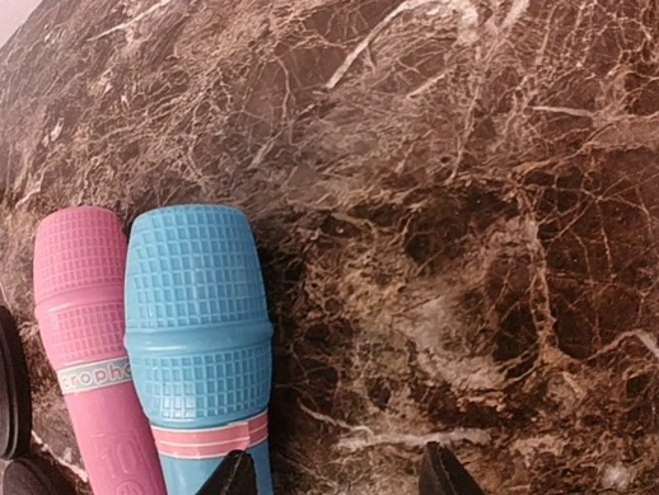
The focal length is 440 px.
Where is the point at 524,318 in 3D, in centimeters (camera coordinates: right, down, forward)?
(5.2, 1.9, 10.7)

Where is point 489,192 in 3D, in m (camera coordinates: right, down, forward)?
(0.044, -0.015, 0.115)

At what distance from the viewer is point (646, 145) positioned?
0.310 ft

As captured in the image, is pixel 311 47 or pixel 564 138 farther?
pixel 311 47

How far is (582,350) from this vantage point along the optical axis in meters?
0.10

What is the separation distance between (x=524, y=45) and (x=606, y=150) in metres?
0.04

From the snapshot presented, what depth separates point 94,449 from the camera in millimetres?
131

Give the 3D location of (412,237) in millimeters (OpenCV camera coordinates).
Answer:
(24, -3, 123)

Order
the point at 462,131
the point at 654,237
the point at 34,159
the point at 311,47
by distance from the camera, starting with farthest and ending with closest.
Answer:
1. the point at 34,159
2. the point at 311,47
3. the point at 462,131
4. the point at 654,237

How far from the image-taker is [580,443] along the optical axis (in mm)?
95

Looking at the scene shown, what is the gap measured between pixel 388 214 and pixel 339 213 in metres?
0.02

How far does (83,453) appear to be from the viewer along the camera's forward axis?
13.5 centimetres

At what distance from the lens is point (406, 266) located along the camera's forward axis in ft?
0.41

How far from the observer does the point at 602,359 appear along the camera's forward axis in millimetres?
96

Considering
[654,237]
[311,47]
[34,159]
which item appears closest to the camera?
[654,237]

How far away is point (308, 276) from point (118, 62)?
0.551 ft

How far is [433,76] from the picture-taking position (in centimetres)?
12.5

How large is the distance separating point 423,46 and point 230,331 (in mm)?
103

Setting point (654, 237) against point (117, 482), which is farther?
point (117, 482)

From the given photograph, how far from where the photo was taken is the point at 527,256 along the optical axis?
0.11 meters

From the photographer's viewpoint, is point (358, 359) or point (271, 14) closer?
point (358, 359)

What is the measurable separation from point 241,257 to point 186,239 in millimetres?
15

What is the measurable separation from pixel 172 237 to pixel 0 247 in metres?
0.25
